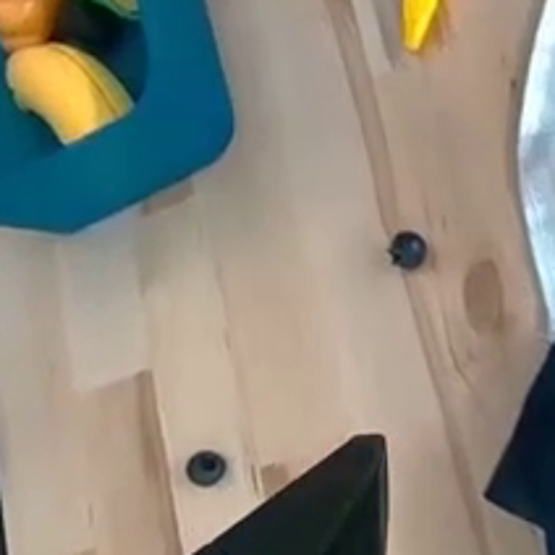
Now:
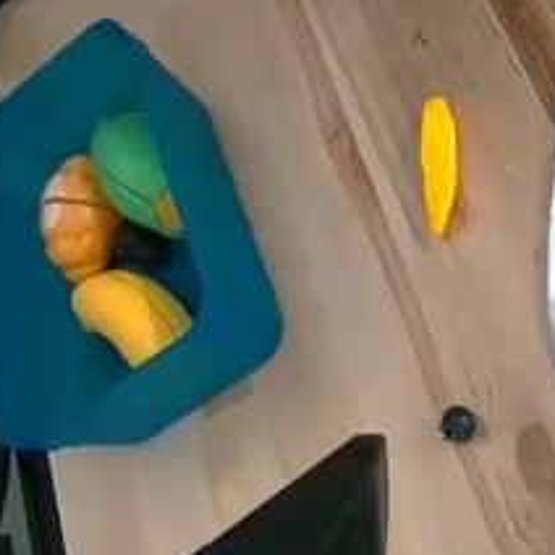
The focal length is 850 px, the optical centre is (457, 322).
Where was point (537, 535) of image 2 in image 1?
[474, 370]
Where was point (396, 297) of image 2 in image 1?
[359, 111]
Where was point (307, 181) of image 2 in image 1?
out of view
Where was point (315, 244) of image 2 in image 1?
[278, 44]
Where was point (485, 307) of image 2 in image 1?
[452, 133]
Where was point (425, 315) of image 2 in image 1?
[387, 134]
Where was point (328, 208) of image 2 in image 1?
[297, 6]
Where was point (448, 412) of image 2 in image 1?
[399, 236]
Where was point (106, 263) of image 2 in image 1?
[47, 35]
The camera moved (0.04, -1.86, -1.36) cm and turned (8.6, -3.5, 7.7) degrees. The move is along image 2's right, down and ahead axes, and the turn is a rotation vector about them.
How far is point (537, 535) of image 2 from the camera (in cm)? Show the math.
Match in image 1: (474, 370)
Lens distortion: small
With the camera's turn undone = (474, 370) rotated by (-8.6, 3.5, -7.7) degrees = (542, 494)
Parallax in y = 494 − 535 = -41 px
Pixels from centre = 494 − 322 = 172 px
Depth = (focal length × move down − pixels from centre × move ahead) / parallax = (850 × (-1.86) − 172 × (-1.36)) / (-41) = (-1581 − (-233.92)) / (-41) = -1347.08 / (-41) = 32.9 cm
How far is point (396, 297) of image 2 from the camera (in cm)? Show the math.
Match in image 1: (359, 111)
Lens distortion: small
With the camera's turn undone = (359, 111) rotated by (-8.6, 3.5, -7.7) degrees = (395, 254)
Parallax in y = 254 − 297 = -43 px
Pixels from centre = 254 − 322 = -68 px
Depth = (focal length × move down − pixels from centre × move ahead) / parallax = (850 × (-1.86) − (-68) × (-1.36)) / (-43) = (-1581 − 92.48) / (-43) = -1673.48 / (-43) = 38.9 cm
